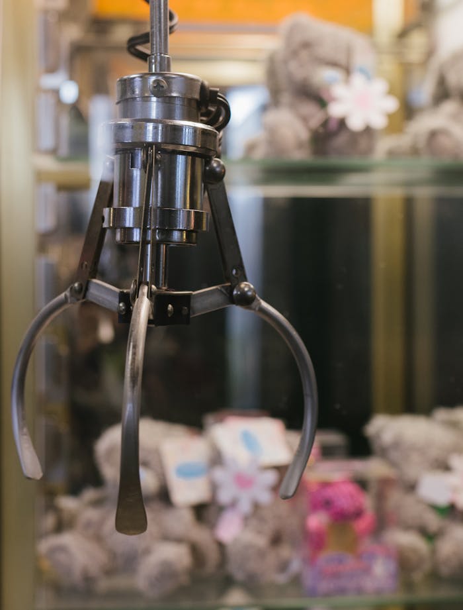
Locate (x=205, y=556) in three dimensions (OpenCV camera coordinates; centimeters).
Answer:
(-3, 26, 79)

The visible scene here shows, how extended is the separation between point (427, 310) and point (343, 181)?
0.63 ft

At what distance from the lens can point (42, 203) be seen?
0.83 meters

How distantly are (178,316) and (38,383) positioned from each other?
0.53 meters

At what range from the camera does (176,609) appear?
0.77 m

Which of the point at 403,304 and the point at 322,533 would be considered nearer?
the point at 322,533

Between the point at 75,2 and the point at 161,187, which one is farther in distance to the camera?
the point at 75,2

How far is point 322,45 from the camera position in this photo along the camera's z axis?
2.78 ft

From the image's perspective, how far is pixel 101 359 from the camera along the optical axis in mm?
881

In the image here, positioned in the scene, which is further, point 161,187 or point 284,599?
point 284,599

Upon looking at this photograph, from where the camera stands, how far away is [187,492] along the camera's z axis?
0.80 metres

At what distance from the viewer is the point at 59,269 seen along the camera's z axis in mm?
841

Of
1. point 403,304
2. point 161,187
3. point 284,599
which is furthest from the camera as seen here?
point 403,304

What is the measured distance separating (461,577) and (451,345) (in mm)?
257

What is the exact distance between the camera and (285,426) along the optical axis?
0.84 m

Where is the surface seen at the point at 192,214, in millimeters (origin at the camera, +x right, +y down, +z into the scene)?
(-17, -40, 333)

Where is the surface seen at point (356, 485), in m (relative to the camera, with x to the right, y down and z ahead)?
(0.14, 0.20, 0.81)

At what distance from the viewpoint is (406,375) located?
93 centimetres

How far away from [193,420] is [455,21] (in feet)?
1.88

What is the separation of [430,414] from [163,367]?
0.32 meters

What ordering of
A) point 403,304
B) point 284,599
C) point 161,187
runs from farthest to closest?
point 403,304, point 284,599, point 161,187

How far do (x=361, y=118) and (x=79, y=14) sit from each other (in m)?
0.37

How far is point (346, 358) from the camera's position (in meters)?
0.90
